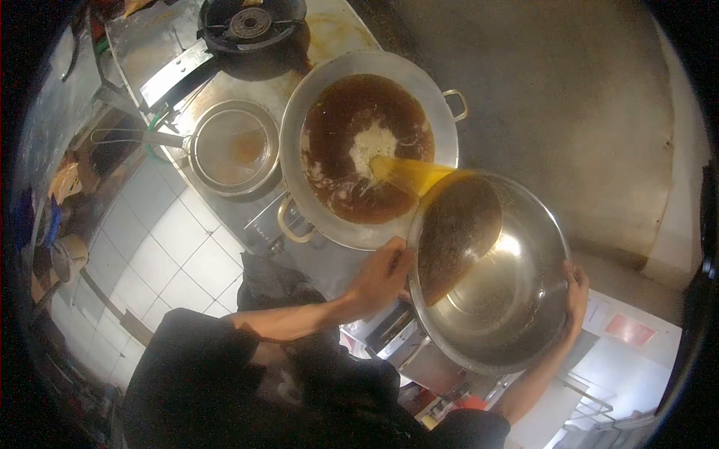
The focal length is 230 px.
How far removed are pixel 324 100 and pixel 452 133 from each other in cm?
36.8

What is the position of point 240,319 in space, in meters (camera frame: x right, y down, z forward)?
(-0.170, 0.137, 0.259)

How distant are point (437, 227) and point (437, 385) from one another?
191.5 cm

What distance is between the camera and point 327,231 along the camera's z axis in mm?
484

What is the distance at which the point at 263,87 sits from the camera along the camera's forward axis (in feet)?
1.834

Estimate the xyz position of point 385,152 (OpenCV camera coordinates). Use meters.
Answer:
(0.049, -0.164, 0.555)

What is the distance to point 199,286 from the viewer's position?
3.457ft

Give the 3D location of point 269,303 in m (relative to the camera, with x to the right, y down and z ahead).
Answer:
(-0.202, 0.178, 0.434)

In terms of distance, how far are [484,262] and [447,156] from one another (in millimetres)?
322

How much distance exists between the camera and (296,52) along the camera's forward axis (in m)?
0.550

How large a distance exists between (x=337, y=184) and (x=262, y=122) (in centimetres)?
29.0

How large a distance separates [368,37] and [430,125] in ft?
1.382

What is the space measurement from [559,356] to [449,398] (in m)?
1.924

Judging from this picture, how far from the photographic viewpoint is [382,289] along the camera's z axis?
0.889ft

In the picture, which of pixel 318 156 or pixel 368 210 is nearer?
pixel 318 156

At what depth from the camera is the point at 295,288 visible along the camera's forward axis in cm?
50.8

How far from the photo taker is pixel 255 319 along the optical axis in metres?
0.263

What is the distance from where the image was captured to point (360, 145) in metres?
0.522

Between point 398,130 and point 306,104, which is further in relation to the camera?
point 398,130

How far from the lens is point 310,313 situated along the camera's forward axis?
265 mm
